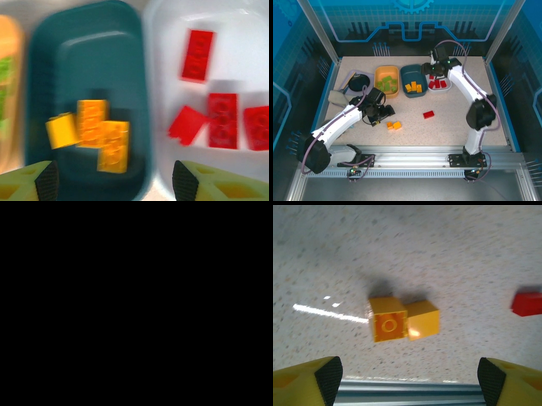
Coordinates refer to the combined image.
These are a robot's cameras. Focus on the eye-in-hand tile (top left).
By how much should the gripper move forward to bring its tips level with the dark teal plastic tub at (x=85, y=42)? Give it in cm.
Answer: 25.9 cm
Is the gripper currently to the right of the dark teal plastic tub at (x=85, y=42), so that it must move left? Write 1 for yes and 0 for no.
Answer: 1
